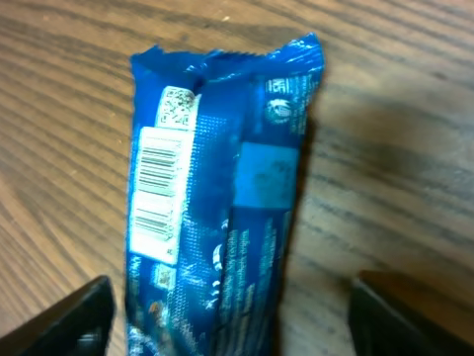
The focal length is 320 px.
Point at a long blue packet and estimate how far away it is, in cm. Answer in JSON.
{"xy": [220, 100], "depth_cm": 8.4}
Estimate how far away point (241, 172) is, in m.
0.084
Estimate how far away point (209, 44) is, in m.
0.117
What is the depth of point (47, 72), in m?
0.151
